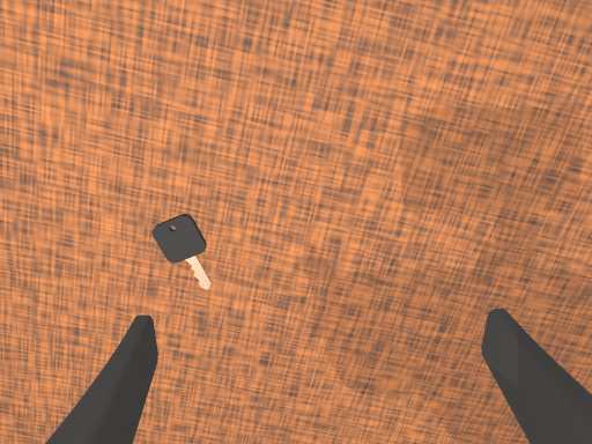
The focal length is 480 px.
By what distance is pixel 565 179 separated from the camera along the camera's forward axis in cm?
28.4

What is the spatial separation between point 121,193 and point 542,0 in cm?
25.7

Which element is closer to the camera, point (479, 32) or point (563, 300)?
point (479, 32)

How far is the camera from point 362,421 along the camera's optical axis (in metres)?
0.356

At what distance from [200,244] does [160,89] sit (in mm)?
95

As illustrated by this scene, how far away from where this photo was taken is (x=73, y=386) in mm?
345

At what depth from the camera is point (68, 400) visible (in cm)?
35.0

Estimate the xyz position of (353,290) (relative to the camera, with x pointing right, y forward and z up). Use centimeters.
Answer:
(3.8, 31.4, -4.5)

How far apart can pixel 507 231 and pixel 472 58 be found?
109mm

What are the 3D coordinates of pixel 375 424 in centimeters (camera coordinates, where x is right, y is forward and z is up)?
(5.9, 35.7, -15.2)

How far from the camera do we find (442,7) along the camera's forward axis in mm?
249

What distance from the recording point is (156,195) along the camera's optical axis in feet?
0.950

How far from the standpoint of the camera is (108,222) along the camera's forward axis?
29.6 centimetres

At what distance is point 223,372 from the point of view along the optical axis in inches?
13.37

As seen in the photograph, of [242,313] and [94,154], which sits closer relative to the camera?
[94,154]

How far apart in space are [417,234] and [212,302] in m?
0.142

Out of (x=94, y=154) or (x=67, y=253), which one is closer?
(x=94, y=154)
